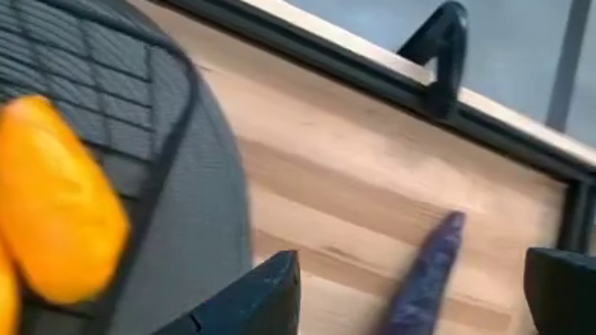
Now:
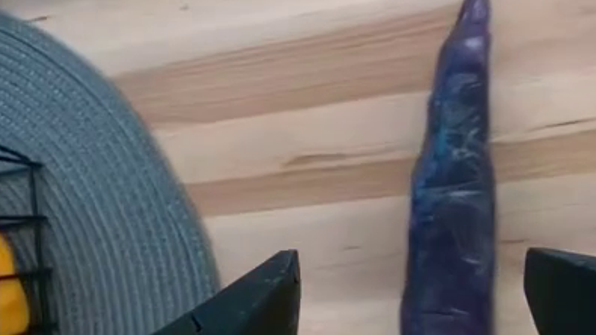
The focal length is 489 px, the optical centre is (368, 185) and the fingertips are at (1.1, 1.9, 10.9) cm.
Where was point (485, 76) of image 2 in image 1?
[453, 260]
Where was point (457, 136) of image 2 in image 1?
[432, 284]
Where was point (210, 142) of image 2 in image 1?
[282, 210]
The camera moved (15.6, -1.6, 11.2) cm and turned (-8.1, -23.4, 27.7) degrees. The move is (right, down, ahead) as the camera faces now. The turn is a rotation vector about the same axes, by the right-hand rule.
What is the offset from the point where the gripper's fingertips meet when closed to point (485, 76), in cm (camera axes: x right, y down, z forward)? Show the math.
Match in image 1: (453, 260)
Lens distortion: small
Corrected for the turn = (453, 260) rotated by (8.1, 23.4, -27.7) degrees = (693, 89)
Parallax in x = 693 - 485 = 208 px
Pixels from centre = 693 - 368 = 325 px
Depth = (focal length * move right - pixels from centre * move ahead) / parallax = (489 * 15.6 - 325 * 11.2) / 208 = (7628.4 - 3640) / 208 = 3988.4 / 208 = 19.2 cm
Right of the camera = (x - centre x) * depth / focal length = (485 - 368) * 19.2 / 489 = 4.6 cm
Down from the camera = (y - centre y) * depth / focal length = (76 - 185) * 19.2 / 489 = -4.3 cm
Offset = (right, down, depth) - fingertips = (4.6, -4.3, 19.2) - (1.1, 1.9, 10.9) = (3.5, -6.2, 8.3) cm
If I closed now, would that point be between the fingertips? no
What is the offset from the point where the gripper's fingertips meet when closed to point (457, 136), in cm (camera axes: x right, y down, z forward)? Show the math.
Match in image 1: (432, 284)
Lens distortion: small
Corrected for the turn = (432, 284) rotated by (8.1, 23.4, -27.7) degrees = (679, 126)
Parallax in x = 679 - 457 = 222 px
Pixels from centre = 679 - 368 = 311 px
Depth = (focal length * move right - pixels from centre * move ahead) / parallax = (489 * 15.6 - 311 * 11.2) / 222 = (7628.4 - 3483.2) / 222 = 4145.2 / 222 = 18.7 cm
Right of the camera = (x - centre x) * depth / focal length = (457 - 368) * 18.7 / 489 = 3.4 cm
Down from the camera = (y - centre y) * depth / focal length = (136 - 185) * 18.7 / 489 = -1.9 cm
Offset = (right, down, depth) - fingertips = (3.4, -1.9, 18.7) - (1.1, 1.9, 10.9) = (2.3, -3.8, 7.8) cm
If I closed now, would that point be between the fingertips? no
